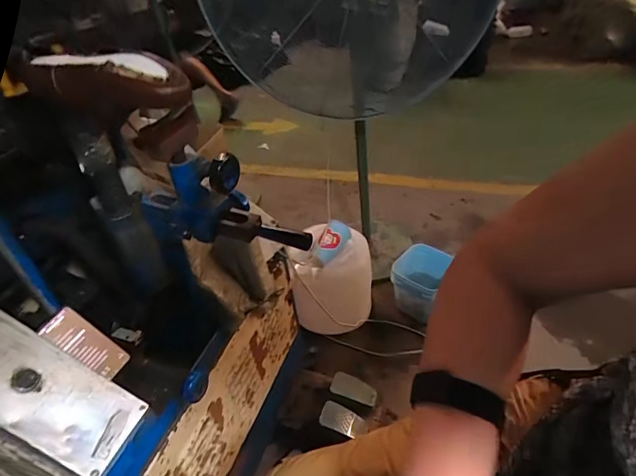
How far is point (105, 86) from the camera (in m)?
0.495
